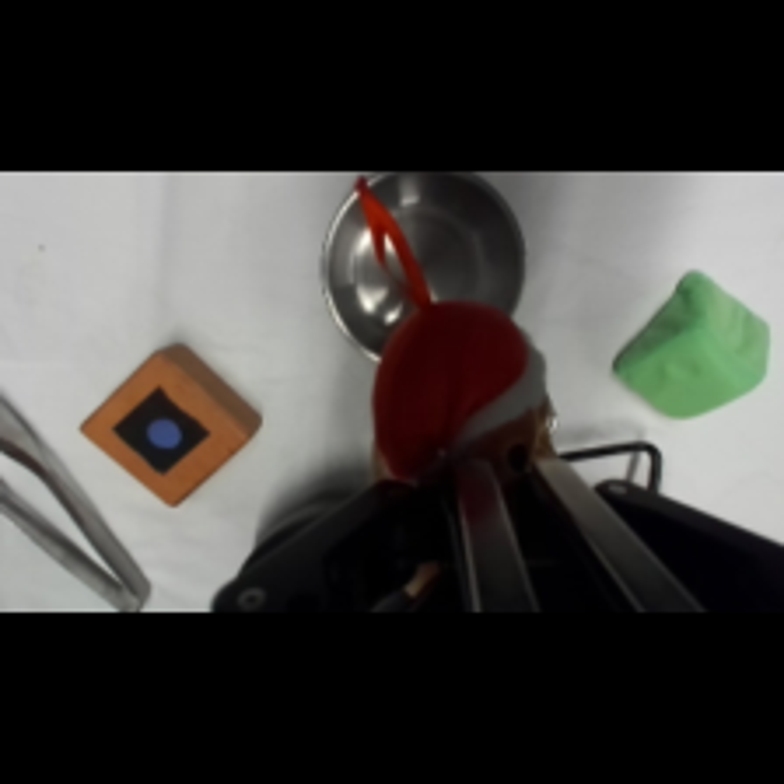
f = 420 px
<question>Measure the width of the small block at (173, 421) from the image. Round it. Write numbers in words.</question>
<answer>Nine centimetres</answer>
